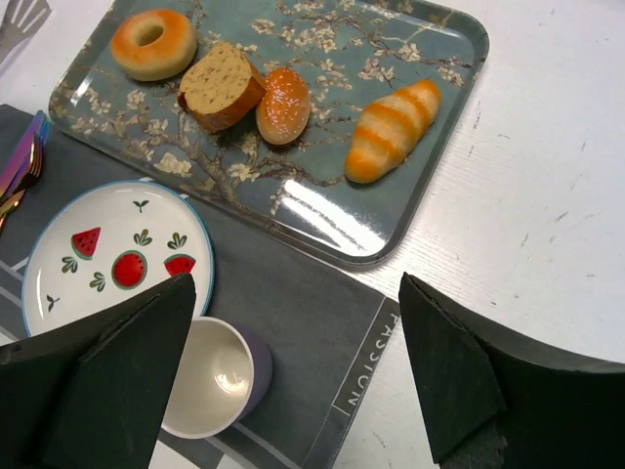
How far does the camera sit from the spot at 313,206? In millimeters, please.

393 mm

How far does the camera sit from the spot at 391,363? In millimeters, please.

350 mm

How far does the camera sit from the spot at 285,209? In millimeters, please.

397 mm

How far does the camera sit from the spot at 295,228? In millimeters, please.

390 mm

